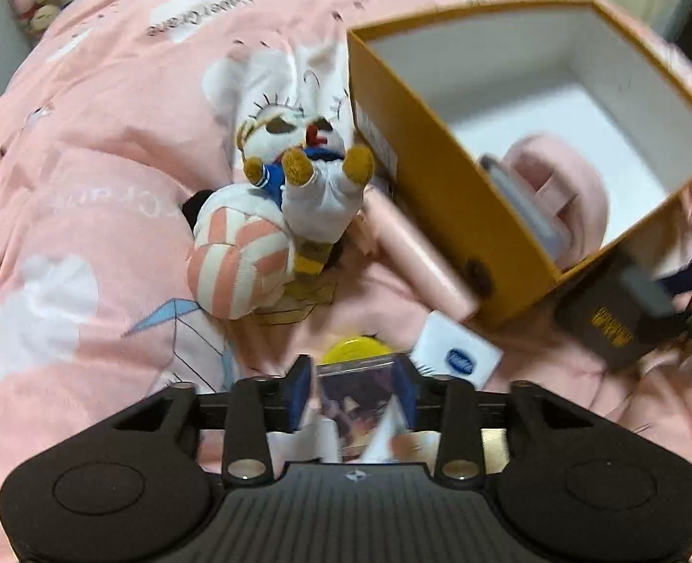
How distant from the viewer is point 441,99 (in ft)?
1.057

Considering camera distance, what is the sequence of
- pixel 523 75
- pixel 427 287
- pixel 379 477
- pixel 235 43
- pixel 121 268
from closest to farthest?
pixel 379 477, pixel 121 268, pixel 427 287, pixel 235 43, pixel 523 75

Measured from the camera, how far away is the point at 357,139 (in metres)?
0.310

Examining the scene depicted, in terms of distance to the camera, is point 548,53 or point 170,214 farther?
point 548,53

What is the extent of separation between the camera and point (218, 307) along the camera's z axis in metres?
0.187

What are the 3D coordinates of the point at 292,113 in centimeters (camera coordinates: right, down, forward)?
(-3.6, -11.2, 22.4)

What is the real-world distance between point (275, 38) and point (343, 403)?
36.8 cm

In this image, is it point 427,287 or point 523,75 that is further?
point 523,75

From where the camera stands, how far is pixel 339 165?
18.3cm

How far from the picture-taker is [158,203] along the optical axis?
21.3cm

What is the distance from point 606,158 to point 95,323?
450 millimetres

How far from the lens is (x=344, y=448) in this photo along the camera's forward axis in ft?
0.651

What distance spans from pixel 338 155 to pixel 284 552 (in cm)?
19.6

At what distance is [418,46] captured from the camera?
249 mm

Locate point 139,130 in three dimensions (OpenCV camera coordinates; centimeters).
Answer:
(-15.9, -11.5, 23.1)

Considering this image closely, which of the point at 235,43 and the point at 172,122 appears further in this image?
the point at 235,43

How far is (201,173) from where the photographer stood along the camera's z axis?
25.5 centimetres

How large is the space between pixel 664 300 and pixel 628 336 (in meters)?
0.038

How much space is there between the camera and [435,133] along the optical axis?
0.620 ft

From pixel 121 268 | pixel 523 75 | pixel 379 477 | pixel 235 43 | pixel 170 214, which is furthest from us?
pixel 523 75

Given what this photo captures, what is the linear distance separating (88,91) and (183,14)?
263 millimetres

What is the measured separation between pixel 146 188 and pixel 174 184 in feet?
0.117

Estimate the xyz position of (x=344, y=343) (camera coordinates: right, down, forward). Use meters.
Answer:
(-0.001, 0.041, 0.240)
